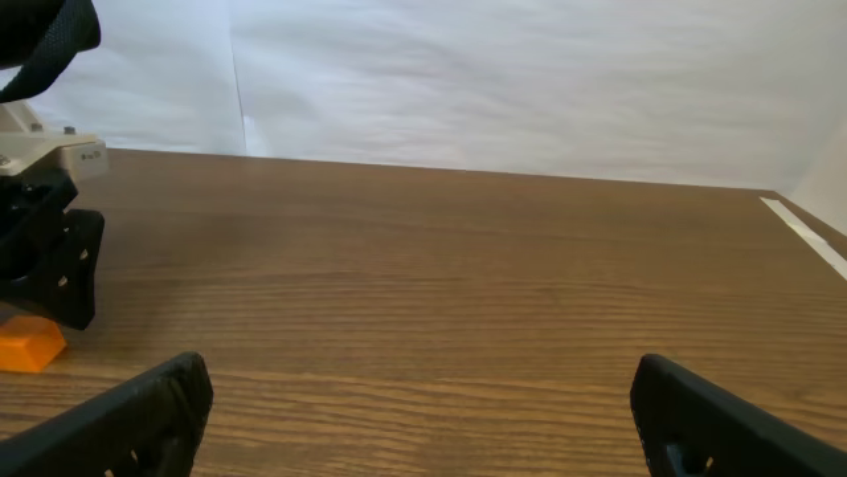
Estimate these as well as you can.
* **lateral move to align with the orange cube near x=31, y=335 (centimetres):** left by 26
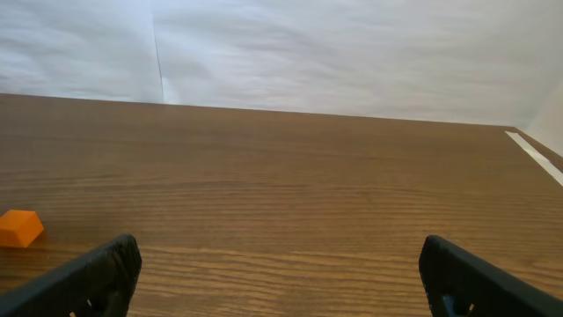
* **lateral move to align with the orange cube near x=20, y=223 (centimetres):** left by 26
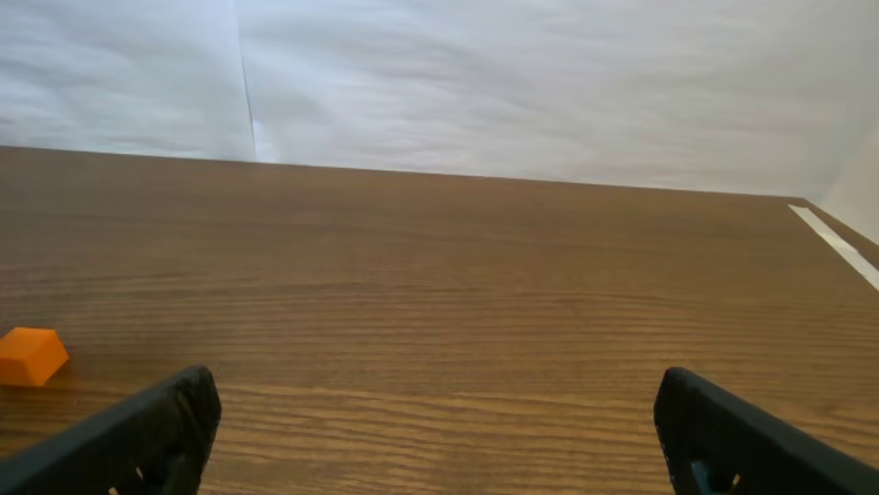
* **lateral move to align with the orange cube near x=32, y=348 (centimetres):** left by 26
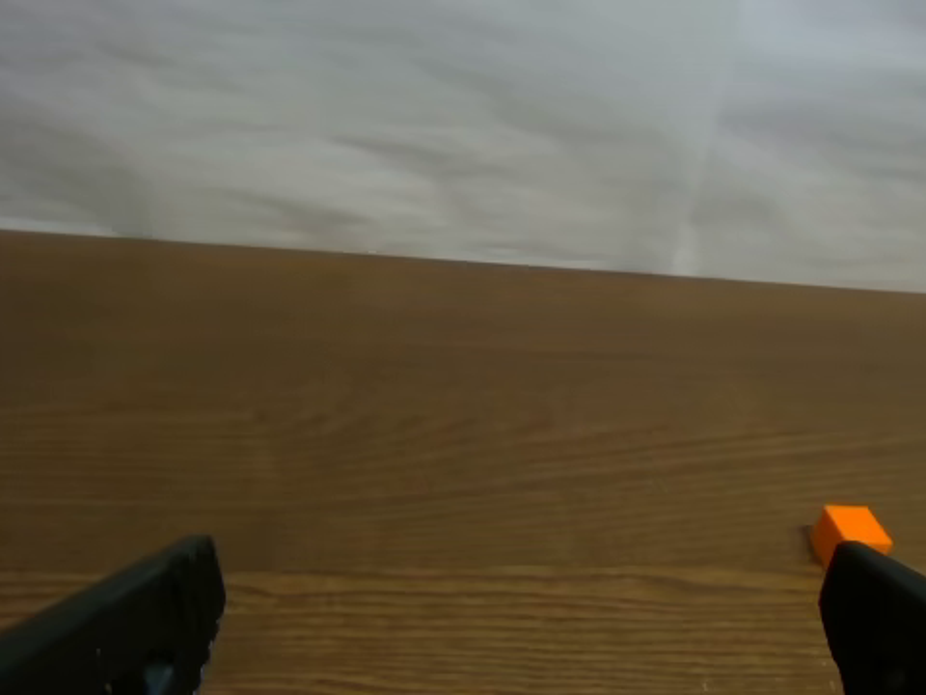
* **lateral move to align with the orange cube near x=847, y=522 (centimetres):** right by 16
